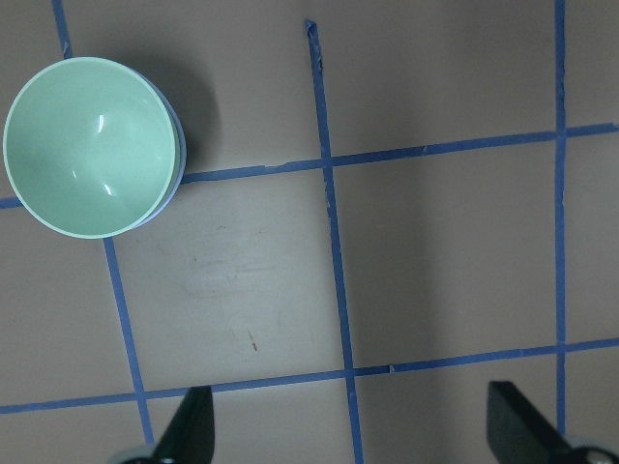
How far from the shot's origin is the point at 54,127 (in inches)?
17.58

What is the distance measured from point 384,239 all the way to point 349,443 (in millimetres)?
274

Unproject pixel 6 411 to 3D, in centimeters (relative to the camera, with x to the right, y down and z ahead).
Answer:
(-38.6, 22.4, 55.6)

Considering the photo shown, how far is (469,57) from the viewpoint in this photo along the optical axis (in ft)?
1.51

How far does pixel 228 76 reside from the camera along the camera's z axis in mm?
460

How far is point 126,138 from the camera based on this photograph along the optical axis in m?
0.47

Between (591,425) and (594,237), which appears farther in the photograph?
(591,425)

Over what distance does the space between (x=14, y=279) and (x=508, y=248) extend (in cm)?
56.2

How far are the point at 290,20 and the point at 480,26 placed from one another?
7.48 inches

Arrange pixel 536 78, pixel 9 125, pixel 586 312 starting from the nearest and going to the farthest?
pixel 9 125, pixel 536 78, pixel 586 312

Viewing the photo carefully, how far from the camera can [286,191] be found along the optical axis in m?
0.49

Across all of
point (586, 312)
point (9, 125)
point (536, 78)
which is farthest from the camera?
point (586, 312)

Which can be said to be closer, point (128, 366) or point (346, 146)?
point (346, 146)

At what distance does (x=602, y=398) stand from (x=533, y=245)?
0.771 feet

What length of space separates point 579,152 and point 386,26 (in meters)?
0.25

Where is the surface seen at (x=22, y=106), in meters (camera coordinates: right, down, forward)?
(-0.271, -0.114, 0.413)

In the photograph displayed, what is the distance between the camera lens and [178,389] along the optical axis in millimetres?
556

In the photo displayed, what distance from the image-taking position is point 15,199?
1.606ft

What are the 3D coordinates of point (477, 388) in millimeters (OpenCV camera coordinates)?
(198, 195, 561)

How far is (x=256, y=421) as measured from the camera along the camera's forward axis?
569 mm

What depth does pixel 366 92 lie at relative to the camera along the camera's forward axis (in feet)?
1.53

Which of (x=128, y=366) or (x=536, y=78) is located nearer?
(x=536, y=78)

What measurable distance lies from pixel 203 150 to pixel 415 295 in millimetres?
289
